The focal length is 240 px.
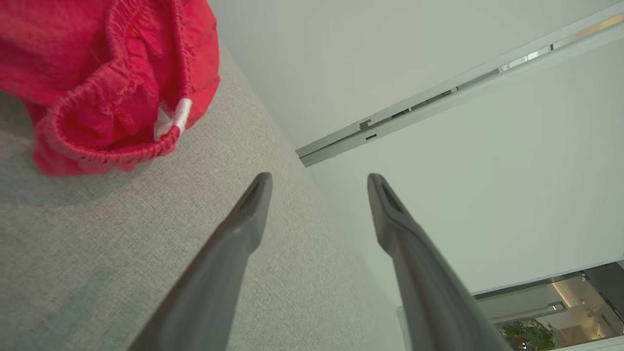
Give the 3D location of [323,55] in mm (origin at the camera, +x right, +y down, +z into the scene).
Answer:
(32, -298, 628)

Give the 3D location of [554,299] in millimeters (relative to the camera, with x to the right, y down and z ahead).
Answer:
(3660, 1998, 3340)

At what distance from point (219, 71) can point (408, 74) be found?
0.507 m

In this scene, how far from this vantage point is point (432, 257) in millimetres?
67

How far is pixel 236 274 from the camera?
0.235ft

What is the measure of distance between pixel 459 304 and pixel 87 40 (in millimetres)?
184

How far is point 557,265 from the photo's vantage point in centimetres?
95.6

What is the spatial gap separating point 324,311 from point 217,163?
0.807ft

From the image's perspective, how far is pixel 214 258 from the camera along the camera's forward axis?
66 millimetres

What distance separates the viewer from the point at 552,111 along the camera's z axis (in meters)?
0.649

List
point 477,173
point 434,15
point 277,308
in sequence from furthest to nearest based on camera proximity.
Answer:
point 477,173, point 434,15, point 277,308

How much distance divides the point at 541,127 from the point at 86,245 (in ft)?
3.258

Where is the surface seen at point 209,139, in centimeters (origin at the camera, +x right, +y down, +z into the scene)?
(-10.9, -3.0, 25.2)

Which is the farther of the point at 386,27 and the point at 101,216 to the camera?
the point at 386,27

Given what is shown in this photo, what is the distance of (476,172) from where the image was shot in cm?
77.2

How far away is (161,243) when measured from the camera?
171 millimetres

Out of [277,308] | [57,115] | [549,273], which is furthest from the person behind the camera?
[549,273]

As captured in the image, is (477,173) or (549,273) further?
(549,273)

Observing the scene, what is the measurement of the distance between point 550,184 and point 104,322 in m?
1.126

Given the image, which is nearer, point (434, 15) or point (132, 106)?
point (132, 106)

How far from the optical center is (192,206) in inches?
8.03

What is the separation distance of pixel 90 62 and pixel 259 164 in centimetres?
21.5

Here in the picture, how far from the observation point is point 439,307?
0.056 meters
